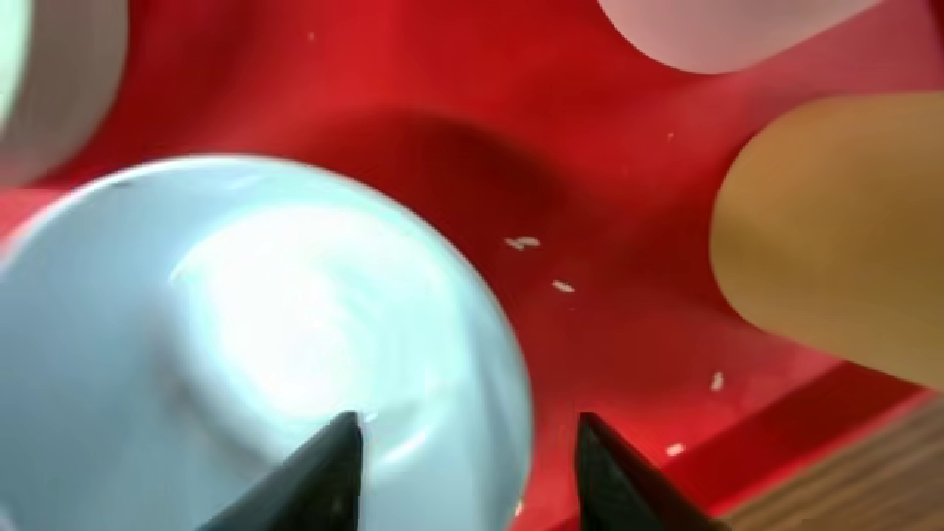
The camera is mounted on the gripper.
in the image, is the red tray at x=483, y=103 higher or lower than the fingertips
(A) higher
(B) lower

A

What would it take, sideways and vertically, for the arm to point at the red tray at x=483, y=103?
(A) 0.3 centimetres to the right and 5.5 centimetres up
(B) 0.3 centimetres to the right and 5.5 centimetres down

A

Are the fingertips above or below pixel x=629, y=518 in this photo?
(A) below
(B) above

B

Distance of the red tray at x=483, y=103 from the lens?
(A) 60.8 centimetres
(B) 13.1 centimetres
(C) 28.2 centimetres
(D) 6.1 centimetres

B

